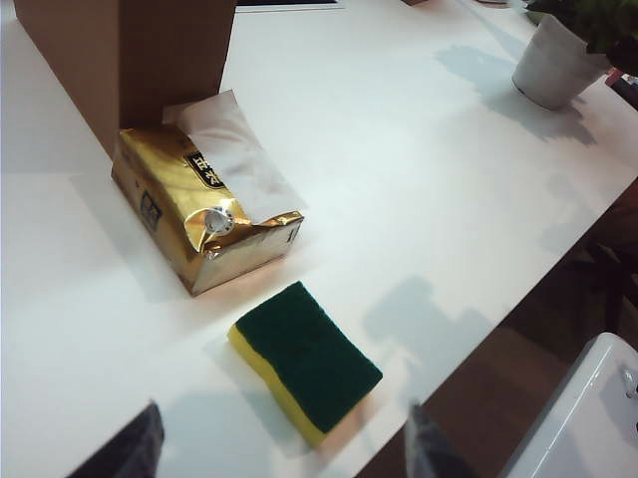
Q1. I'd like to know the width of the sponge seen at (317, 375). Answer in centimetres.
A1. Somewhere near 6.8 centimetres.

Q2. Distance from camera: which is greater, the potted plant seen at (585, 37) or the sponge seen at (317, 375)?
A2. That would be the potted plant.

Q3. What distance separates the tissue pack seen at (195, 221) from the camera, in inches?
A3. I'd estimate 13.2 inches.

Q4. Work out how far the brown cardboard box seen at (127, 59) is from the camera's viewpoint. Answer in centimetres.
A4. It's 32.5 centimetres away.

